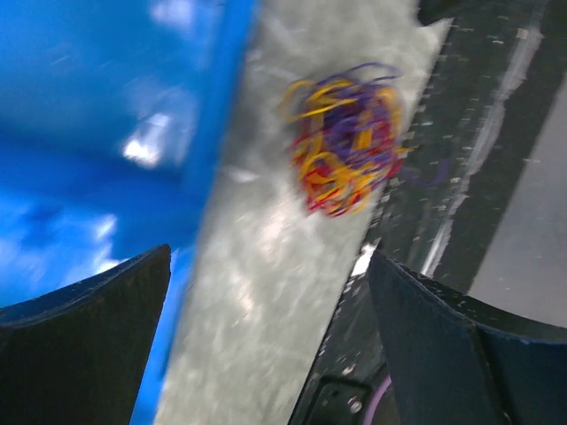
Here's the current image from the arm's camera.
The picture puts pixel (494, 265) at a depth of 322 mm.
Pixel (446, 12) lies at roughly 171 mm from the camera.
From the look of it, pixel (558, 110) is 295 mm from the camera.
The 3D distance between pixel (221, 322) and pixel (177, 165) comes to 137 mm.
